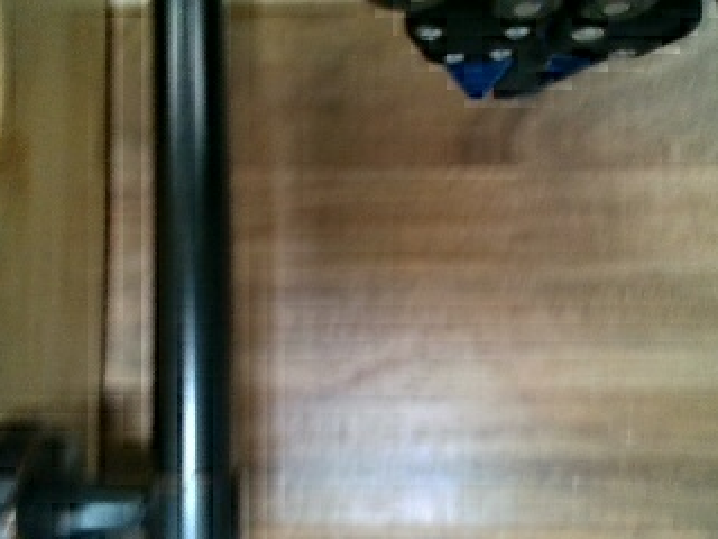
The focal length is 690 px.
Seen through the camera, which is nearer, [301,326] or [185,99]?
[185,99]

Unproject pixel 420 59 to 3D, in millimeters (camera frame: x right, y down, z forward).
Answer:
(24, -82, 270)

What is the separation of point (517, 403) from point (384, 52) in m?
0.14

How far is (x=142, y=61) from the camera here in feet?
0.90

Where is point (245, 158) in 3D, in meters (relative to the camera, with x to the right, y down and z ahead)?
(-0.044, -0.043, 0.267)

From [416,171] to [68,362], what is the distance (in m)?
0.14

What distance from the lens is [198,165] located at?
19.6 centimetres

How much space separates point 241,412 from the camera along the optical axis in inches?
9.95

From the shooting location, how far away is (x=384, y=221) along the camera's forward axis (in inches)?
10.28

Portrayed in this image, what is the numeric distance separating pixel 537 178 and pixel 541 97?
0.105ft

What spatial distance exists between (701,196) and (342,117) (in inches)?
5.42

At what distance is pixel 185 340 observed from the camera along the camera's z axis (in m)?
0.19

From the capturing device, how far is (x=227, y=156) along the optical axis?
0.20m

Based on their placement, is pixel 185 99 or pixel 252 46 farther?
pixel 252 46

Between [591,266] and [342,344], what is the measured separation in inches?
3.79

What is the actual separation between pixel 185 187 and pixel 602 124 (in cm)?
16.1

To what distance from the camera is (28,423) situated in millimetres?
197

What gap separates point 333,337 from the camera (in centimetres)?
25.6

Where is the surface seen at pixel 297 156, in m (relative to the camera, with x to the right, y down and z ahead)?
(-0.024, -0.044, 0.266)

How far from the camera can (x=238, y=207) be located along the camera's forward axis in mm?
264
